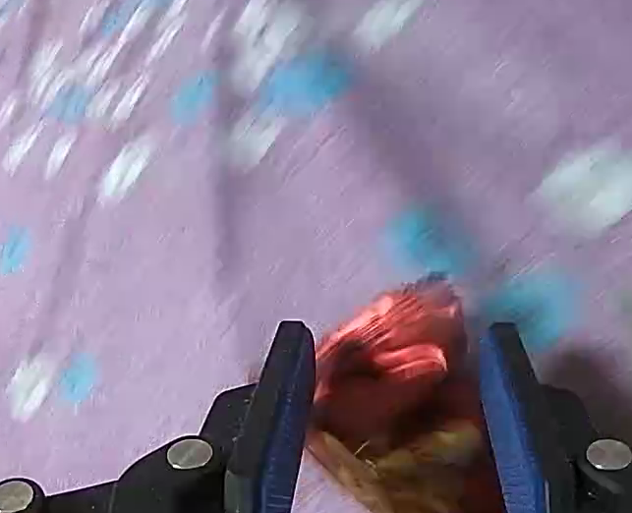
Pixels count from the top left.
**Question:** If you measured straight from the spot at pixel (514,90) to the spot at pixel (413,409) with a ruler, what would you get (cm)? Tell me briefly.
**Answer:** Around 10.0 cm, point to point.

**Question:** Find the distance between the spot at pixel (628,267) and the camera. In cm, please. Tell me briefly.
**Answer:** 13.0 cm, roughly.

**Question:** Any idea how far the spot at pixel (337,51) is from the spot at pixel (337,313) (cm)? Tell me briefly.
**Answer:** About 9.3 cm, straight-line.

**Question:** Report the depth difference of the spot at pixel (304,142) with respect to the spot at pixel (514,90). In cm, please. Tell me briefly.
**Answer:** Estimated 2.8 cm.

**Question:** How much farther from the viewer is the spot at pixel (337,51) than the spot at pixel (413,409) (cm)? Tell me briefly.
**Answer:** Roughly 8.4 cm farther from the camera.

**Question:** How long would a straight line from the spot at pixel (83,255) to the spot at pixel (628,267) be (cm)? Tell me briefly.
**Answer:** It comes to 20.1 cm.

